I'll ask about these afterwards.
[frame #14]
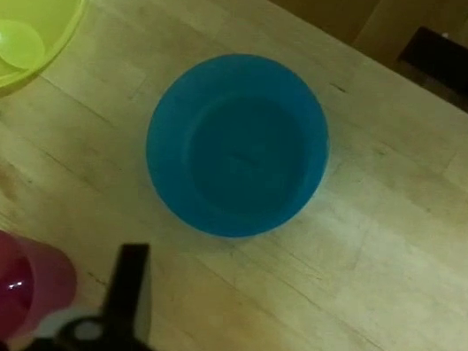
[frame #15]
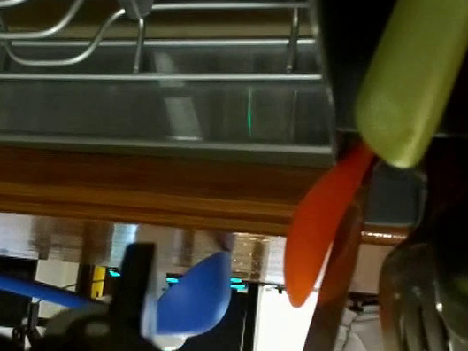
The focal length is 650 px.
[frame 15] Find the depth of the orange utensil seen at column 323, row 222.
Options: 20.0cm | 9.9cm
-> 20.0cm
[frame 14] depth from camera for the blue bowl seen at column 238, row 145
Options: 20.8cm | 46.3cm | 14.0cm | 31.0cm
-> 46.3cm
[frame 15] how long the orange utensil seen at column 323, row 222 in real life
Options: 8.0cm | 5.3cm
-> 5.3cm
